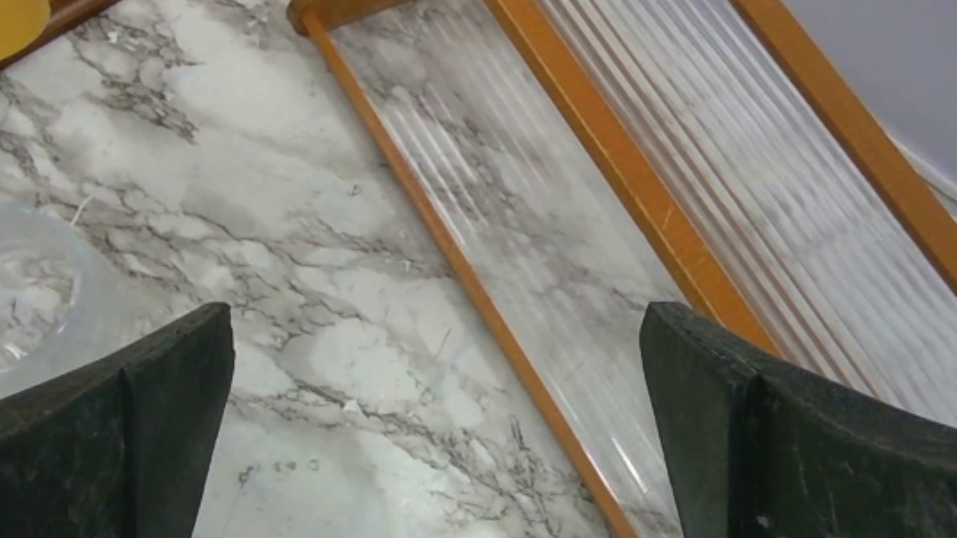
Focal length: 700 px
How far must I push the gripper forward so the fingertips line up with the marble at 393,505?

4.6 cm

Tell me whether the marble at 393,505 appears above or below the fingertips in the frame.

Below

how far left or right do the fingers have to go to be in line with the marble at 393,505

Left 3.5 cm

